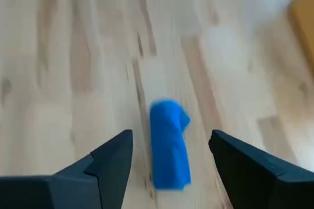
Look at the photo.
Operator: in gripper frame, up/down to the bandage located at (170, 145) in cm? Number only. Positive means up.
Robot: -7
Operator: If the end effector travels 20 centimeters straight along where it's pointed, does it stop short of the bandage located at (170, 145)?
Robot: Nope
